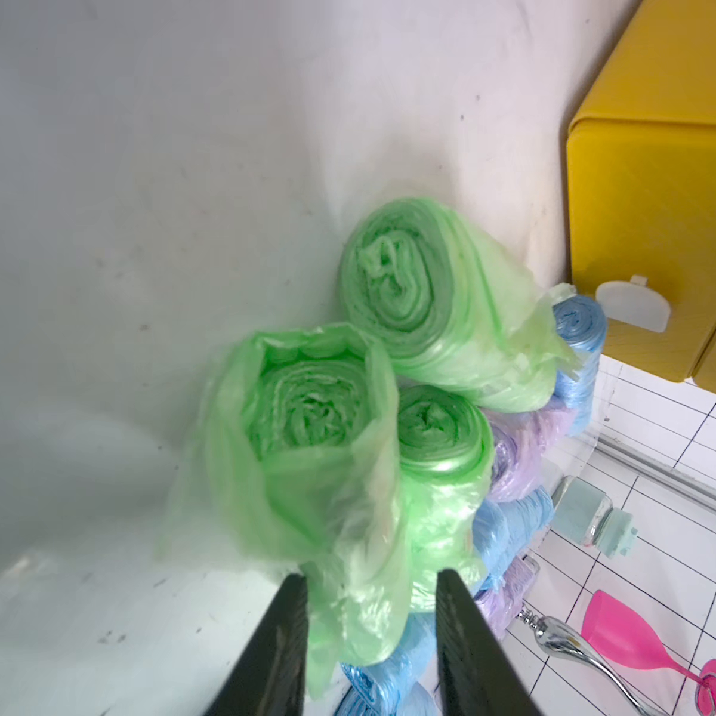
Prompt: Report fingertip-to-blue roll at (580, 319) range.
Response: 7.3 in

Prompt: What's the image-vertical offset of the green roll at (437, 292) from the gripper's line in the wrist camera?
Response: up by 2.4 in

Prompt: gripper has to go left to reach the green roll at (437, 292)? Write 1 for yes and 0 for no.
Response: 0

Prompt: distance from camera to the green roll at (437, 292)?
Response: 3.5 in

